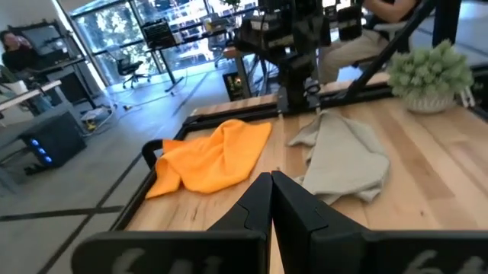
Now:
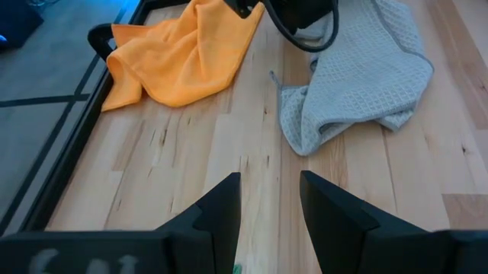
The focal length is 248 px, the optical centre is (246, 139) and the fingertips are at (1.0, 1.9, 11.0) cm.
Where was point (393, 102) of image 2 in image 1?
[365, 181]
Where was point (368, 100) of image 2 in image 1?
[348, 180]
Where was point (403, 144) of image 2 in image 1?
[377, 211]
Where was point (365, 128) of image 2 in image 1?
[349, 201]
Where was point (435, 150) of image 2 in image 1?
[401, 214]
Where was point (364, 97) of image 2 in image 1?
[345, 179]
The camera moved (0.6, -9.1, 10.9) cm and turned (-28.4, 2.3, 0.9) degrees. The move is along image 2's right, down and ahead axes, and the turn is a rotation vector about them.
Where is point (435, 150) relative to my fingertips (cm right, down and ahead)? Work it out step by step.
Same point in image 1: (401, 214)
Lens distortion: small
Without the rotation = (401, 214) rotated by (28.4, -2.3, -0.9) degrees = (385, 86)
Parallax in y = 86 - 150 = -64 px
Pixels from centre = 86 - 139 = -53 px
Depth = (focal length * move down - pixels from centre * move ahead) / parallax = (248 * (-9.1) - (-53) * 10.9) / (-64) = (-2256.8 - (-577.7)) / (-64) = -1679.1 / (-64) = 26.2 cm
Right of the camera: about 20.2 cm
Down from the camera: about 1.1 cm
From the fingertips = (right, down, depth) - fingertips = (20.2, 1.1, 26.2) - (1.0, 1.9, 11.0) = (19.2, -0.8, 15.2) cm
Would the fingertips close on that exact spot? no
